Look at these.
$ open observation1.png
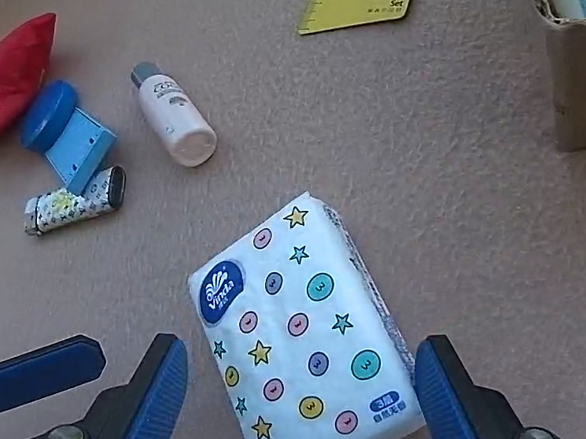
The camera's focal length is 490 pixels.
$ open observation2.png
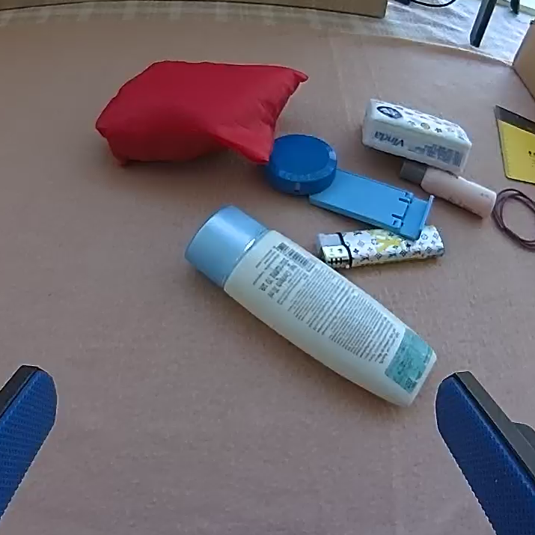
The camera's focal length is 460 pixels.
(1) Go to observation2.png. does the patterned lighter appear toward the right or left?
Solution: right
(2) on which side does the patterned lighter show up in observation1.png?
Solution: left
